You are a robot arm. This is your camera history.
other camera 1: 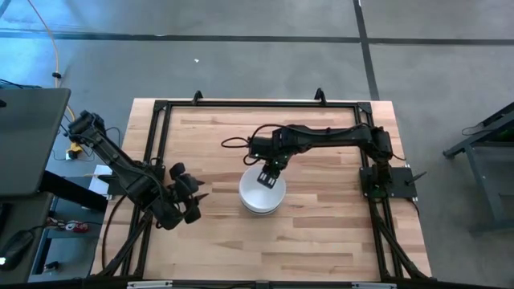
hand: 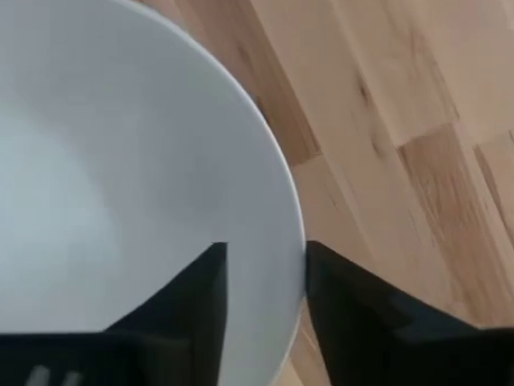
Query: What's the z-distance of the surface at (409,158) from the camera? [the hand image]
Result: The picture puts the surface at (409,158) at a depth of 0.253 m.
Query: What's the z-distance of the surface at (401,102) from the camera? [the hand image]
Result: The distance between the lens and the surface at (401,102) is 0.247 m.
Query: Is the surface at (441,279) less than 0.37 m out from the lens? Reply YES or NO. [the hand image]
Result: YES
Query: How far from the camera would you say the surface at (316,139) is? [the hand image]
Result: Relative to the camera, the surface at (316,139) sits at a depth of 0.253 m.
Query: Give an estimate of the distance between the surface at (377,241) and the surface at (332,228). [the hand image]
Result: Taking depth into account, the surface at (377,241) and the surface at (332,228) are 0.033 m apart.
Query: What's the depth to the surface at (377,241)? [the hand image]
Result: The camera's distance to the surface at (377,241) comes out to 0.264 m.
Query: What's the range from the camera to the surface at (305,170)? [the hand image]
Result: The range from the camera to the surface at (305,170) is 0.257 m.
